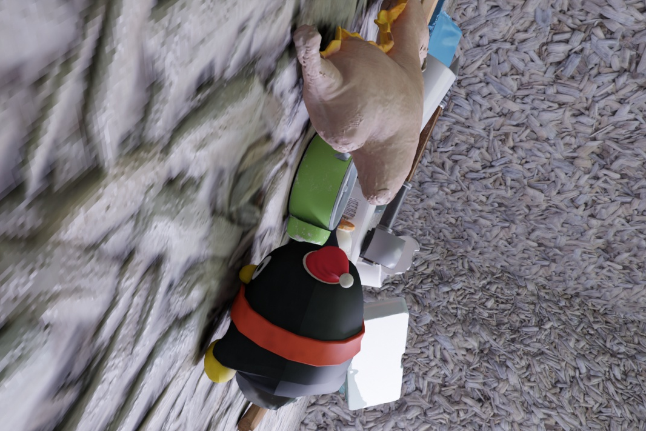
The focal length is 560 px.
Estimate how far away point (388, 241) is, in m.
0.762
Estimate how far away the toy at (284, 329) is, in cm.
39.2
